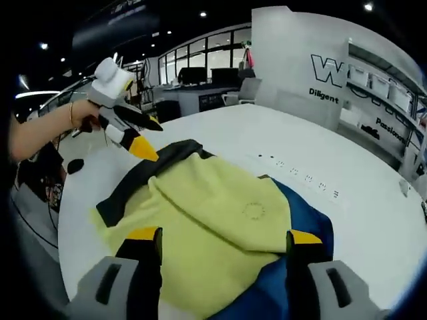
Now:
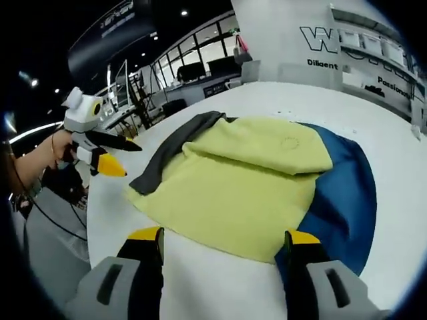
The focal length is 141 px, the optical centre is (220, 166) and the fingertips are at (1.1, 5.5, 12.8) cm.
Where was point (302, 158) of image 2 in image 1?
[260, 234]
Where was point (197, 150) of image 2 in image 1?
[161, 190]
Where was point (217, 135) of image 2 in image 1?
[185, 176]
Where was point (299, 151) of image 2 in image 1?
[260, 224]
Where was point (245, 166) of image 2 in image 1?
[201, 225]
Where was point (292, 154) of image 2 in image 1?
[251, 226]
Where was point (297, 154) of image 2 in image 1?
[256, 227]
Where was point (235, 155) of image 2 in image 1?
[194, 210]
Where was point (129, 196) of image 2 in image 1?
[95, 219]
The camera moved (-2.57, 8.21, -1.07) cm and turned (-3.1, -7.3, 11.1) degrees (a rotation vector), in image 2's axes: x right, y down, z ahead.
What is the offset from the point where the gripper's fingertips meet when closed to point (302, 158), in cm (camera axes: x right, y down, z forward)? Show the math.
Same point in image 1: (260, 234)
Lens distortion: too large to triangulate
Depth: about 17.8 cm
Right of the camera: about 11.7 cm
Down from the camera: about -1.2 cm
Offset = (right, down, depth) - fingertips = (11.7, -1.2, 17.8) - (1.1, 5.5, 12.8) = (10.6, -6.7, 5.0) cm
Between the fingers? no
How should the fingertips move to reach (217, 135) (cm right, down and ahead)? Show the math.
Same point in image 1: (185, 176)
Lens distortion: small
With the camera's turn undone = (185, 176) rotated by (3.1, 7.3, -11.1) degrees = (205, 173)
Parallax in y = 173 - 135 = 38 px
Pixels from centre = 173 - 166 = 7 px
Depth = (focal length * move down - pixels from centre * move ahead) / parallax = (141 * 8.21 - 7 * (-1.07)) / 38 = (1157.61 - (-7.49)) / 38 = 1165.1 / 38 = 30.7 cm
Right of the camera = (x - centre x) * depth / focal length = (217 - 220) * 30.7 / 141 = -0.7 cm
Down from the camera = (y - centre y) * depth / focal length = (135 - 166) * 30.7 / 141 = -6.7 cm
Offset = (right, down, depth) - fingertips = (-0.7, -6.7, 30.7) - (1.1, 5.5, 12.8) = (-1.8, -12.2, 17.9) cm
Between the fingers? no
